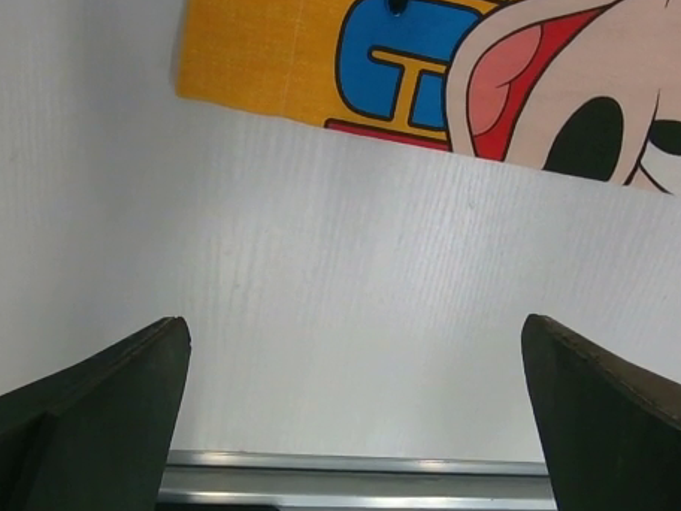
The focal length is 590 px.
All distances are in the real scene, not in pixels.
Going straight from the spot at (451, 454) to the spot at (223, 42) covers 28 centimeters.
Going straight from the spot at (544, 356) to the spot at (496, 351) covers 22 centimeters.
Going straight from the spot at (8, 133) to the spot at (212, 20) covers 10 centimeters.
